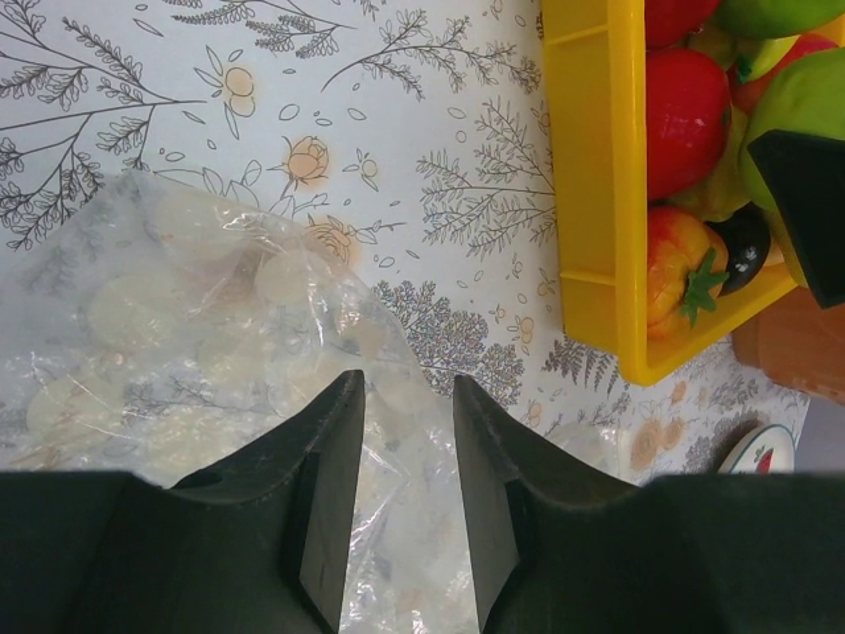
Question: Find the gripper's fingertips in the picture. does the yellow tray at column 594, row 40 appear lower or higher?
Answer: higher

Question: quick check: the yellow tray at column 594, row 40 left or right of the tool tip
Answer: right

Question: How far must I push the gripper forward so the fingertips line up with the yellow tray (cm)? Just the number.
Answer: 17.3

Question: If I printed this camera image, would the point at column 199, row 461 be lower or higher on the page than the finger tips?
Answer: lower

